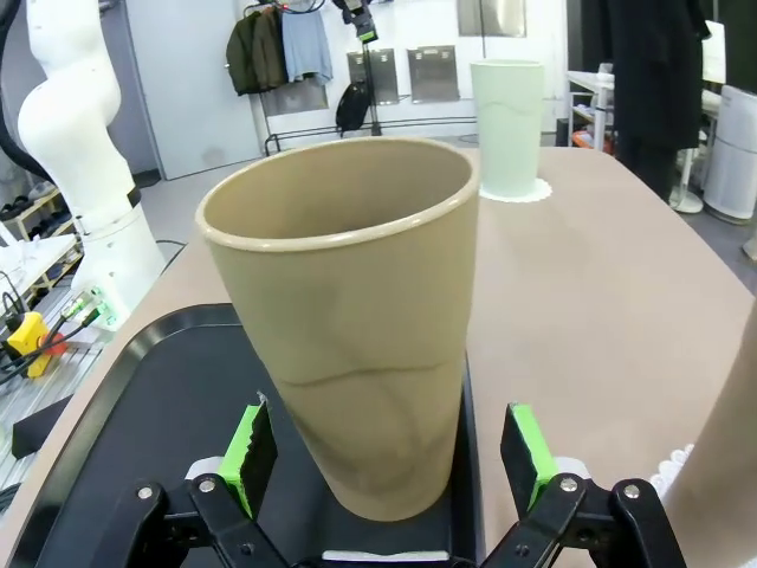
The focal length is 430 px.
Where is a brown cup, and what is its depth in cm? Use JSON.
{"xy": [343, 241], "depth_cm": 9.1}
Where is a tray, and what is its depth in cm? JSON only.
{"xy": [161, 413], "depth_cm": 26.0}
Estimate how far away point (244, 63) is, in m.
3.153
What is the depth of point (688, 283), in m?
0.312
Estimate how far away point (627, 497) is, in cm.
8.2
